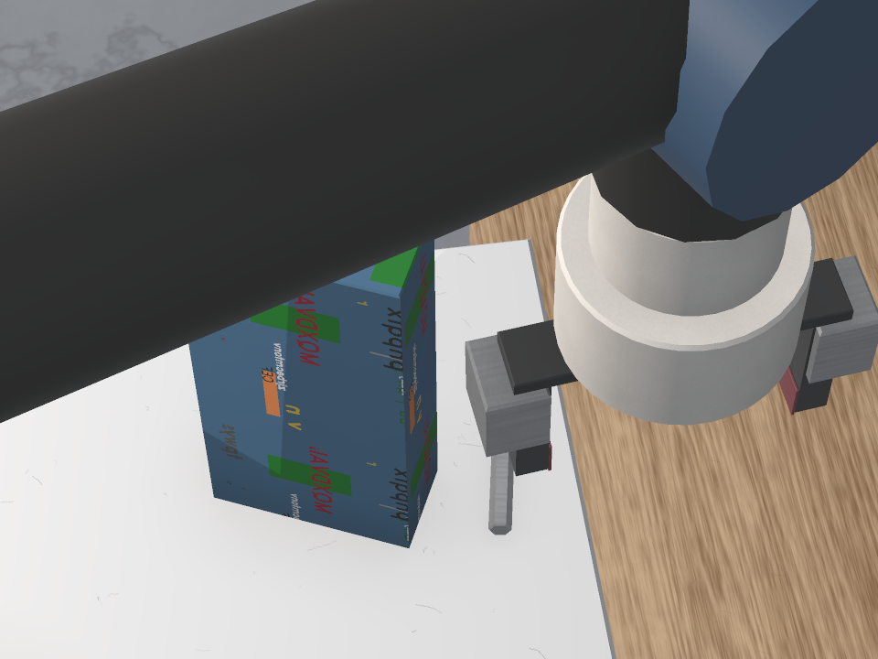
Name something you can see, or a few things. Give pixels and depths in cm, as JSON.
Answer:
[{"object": "box", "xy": [329, 402], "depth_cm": 87.2}]

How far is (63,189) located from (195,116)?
3.4cm

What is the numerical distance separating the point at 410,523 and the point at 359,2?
441 mm

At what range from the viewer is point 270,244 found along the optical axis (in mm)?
492

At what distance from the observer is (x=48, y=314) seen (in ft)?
1.52

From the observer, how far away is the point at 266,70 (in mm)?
497

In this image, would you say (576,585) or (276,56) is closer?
(276,56)

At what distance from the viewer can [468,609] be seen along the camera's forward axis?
0.93m

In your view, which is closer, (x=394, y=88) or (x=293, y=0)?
(x=394, y=88)

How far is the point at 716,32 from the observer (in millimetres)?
537

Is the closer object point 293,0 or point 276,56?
point 276,56

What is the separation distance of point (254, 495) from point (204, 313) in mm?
461

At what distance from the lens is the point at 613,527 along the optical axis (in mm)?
2020

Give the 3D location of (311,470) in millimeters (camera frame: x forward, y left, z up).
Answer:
(917, 52, -57)

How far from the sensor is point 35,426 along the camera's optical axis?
0.98 meters

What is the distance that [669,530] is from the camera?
201.8 cm

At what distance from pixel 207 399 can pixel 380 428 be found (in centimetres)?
7.3

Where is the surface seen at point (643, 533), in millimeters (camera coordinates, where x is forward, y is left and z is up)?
(2017, -182, -181)
